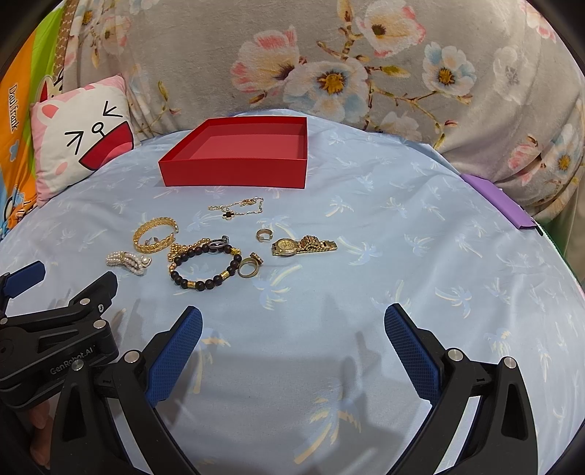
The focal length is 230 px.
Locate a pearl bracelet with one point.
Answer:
[127,261]

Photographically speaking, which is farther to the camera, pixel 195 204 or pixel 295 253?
pixel 195 204

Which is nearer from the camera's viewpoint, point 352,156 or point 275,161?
point 275,161

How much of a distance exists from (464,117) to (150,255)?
2.474 feet

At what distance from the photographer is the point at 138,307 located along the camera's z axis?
0.15m

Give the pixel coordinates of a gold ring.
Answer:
(249,270)

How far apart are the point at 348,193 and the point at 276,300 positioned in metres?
0.22

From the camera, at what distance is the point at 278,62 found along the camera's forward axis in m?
0.42

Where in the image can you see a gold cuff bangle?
(155, 233)

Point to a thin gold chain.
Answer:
(238, 208)

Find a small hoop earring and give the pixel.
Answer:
(263, 235)

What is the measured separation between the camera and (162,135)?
21.72 inches

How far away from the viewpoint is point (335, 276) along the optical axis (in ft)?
0.66

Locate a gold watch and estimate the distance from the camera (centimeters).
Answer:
(304, 245), 22.6 centimeters

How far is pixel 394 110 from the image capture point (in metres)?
0.48

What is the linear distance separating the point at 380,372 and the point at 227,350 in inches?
4.20

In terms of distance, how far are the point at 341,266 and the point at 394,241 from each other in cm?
8.4

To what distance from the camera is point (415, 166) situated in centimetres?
43.2

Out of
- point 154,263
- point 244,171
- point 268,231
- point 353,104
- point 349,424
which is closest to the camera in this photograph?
point 349,424

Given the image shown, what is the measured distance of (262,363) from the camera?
5.32 inches

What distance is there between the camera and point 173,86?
0.45 meters

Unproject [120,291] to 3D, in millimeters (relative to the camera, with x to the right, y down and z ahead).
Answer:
(-163, 43, 164)

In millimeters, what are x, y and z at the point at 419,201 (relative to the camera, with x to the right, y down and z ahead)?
(209, -74, 332)
